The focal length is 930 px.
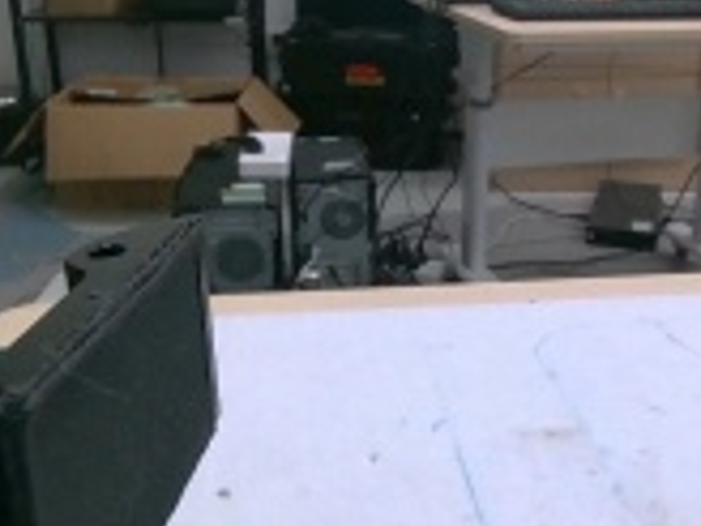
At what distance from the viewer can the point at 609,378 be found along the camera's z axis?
0.411 m

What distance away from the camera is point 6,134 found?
3047 mm

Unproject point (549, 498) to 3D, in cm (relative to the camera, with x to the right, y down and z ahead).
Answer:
(7.2, 8.5, 33.2)

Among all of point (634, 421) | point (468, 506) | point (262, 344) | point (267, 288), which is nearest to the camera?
point (468, 506)

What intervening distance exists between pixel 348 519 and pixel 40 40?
10.288 ft

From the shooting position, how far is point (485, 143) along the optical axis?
1.907 metres

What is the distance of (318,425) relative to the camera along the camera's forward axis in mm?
383

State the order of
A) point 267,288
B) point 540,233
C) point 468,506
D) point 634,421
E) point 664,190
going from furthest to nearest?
1. point 664,190
2. point 540,233
3. point 267,288
4. point 634,421
5. point 468,506

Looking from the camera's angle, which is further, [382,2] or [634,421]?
[382,2]

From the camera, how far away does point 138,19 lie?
2.975 meters

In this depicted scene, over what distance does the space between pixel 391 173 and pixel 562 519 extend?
8.630ft

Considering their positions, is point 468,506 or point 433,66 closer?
point 468,506

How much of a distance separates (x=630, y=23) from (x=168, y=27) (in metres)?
2.013

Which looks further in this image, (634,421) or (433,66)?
(433,66)

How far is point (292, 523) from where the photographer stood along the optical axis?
326 millimetres

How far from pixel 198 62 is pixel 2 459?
10.645ft

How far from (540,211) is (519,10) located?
105.3 centimetres

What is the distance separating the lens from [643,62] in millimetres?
2585

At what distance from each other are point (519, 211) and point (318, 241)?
0.962 metres

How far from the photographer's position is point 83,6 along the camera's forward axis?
2938mm

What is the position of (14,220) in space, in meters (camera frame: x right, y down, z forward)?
(-0.865, -0.115, 2.572)

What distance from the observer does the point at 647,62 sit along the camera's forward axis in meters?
2.582

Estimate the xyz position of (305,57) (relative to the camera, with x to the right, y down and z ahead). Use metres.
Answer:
(-0.130, -0.637, 2.903)
